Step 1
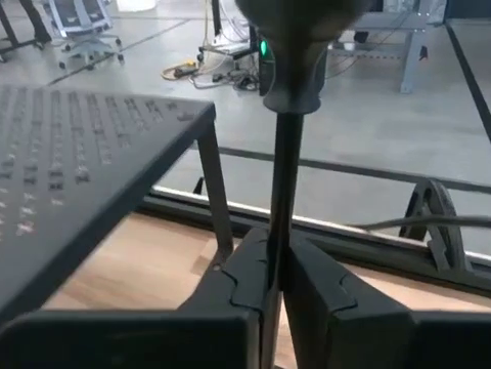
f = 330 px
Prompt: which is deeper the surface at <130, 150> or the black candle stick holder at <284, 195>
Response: the surface at <130, 150>

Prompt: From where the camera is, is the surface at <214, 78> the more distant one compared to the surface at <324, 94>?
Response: yes

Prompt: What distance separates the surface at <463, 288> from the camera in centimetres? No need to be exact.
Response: 25 centimeters

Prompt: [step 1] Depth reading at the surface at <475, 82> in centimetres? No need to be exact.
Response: 273 centimeters

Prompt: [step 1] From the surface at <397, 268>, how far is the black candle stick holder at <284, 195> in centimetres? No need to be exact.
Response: 22 centimeters

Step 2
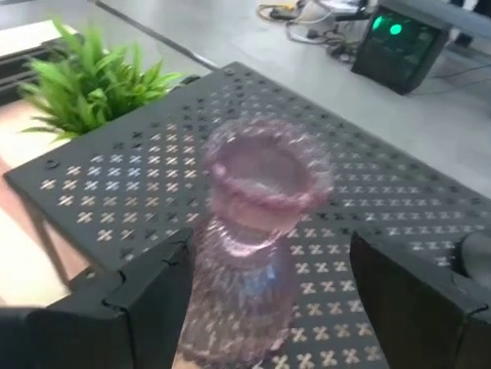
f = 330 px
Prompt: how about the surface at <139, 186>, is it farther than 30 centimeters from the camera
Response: no

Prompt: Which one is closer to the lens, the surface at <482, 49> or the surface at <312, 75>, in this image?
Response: the surface at <312, 75>

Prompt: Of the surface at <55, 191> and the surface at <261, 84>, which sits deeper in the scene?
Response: the surface at <261, 84>

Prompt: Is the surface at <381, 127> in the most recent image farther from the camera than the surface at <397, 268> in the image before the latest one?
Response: yes

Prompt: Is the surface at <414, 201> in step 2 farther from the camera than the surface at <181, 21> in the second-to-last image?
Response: no

